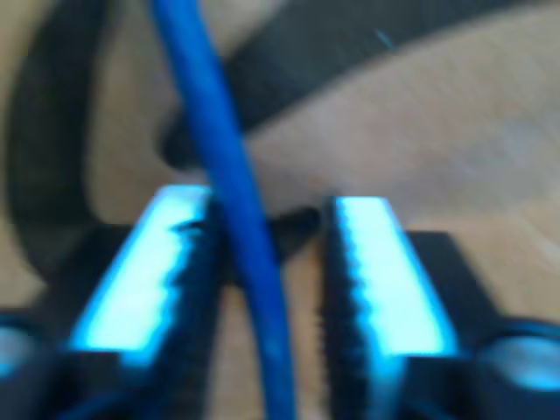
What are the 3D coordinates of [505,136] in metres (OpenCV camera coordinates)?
(0.040, -0.013, 0.097)

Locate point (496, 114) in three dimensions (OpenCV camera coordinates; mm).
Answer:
(37, -17, 96)

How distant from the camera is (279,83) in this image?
0.094m

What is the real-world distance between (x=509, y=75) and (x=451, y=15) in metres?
0.015

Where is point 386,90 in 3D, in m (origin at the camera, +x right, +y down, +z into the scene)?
(0.018, -0.021, 0.095)

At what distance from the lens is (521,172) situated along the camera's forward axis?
0.100 metres

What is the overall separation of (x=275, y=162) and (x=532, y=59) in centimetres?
4.8

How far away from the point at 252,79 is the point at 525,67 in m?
0.047

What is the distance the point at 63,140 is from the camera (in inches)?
3.93

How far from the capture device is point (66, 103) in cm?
9.7

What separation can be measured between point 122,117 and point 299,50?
0.034 metres

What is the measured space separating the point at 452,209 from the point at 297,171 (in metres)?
0.031

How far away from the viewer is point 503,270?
0.349 feet

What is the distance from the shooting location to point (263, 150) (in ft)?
0.326

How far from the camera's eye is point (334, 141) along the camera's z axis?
98mm

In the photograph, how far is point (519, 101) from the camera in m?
0.095

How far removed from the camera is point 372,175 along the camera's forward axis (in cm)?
10.1
